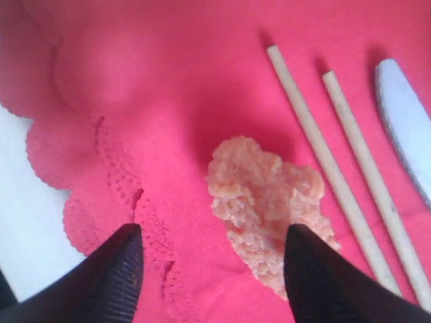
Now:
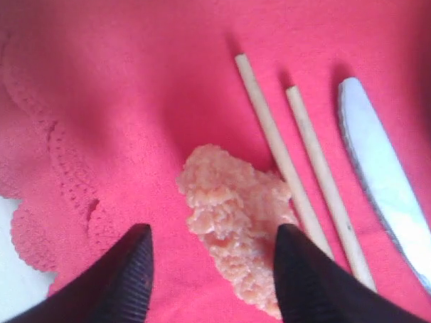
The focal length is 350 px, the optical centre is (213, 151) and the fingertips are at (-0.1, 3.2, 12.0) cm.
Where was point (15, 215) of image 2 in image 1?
[66, 205]
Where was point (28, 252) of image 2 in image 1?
[79, 240]
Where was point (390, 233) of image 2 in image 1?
out of view
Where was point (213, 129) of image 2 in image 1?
[244, 121]
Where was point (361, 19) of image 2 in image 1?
[395, 1]
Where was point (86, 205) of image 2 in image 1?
[131, 195]
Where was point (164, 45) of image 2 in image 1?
[197, 42]
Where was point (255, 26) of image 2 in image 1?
[287, 17]
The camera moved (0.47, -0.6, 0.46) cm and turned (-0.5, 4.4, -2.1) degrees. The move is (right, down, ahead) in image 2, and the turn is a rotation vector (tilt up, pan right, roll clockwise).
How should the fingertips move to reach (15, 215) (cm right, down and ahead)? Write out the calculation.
Same point in image 1: (66, 205)
Lens distortion: small
Without the rotation = (66, 205) rotated by (0.5, -4.4, 2.1) degrees = (32, 198)
Parallax in x = 32 − 15 = 17 px
Pixels from centre = 32 − 213 = -181 px
Depth = (focal length × move right − pixels from centre × move ahead) / parallax = (350 × 0.47 − (-181) × 0.46) / 17 = (164.5 − (-83.26)) / 17 = 247.76 / 17 = 14.6 cm
Right of the camera = (x − centre x) × depth / focal length = (15 − 213) × 14.6 / 350 = -8.3 cm
Down from the camera = (y − centre y) × depth / focal length = (215 − 151) × 14.6 / 350 = 2.7 cm
Offset = (right, down, depth) − fingertips = (-8.3, 2.7, 14.6) − (-0.1, 3.2, 12.0) = (-8.2, -0.5, 2.6) cm
Between the fingers? no
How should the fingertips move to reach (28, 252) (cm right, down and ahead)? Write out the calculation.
Same point in image 1: (79, 240)
Lens distortion: small
Without the rotation = (79, 240) rotated by (0.5, -4.4, 2.1) degrees = (44, 234)
Parallax in y = 234 − 252 = -18 px
Pixels from centre = 234 − 151 = 83 px
Depth = (focal length × move down − pixels from centre × move ahead) / parallax = (350 × (-0.6) − 83 × 0.46) / (-18) = (-210 − 38.18) / (-18) = -248.18 / (-18) = 13.8 cm
Right of the camera = (x − centre x) × depth / focal length = (28 − 213) × 13.8 / 350 = -7.3 cm
Down from the camera = (y − centre y) × depth / focal length = (252 − 151) × 13.8 / 350 = 4.0 cm
Offset = (right, down, depth) − fingertips = (-7.3, 4.0, 13.8) − (-0.1, 3.2, 12.0) = (-7.2, 0.8, 1.8) cm
Between the fingers? no
